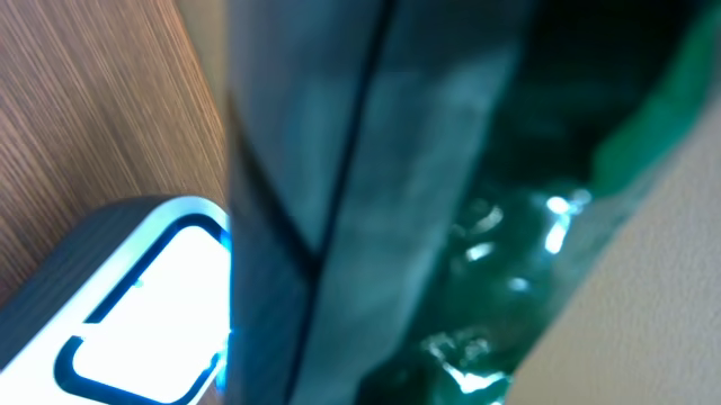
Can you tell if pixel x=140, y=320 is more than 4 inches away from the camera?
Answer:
Yes.
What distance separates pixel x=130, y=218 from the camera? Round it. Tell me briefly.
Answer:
About 6 inches.
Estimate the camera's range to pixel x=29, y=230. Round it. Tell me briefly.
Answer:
7 inches.
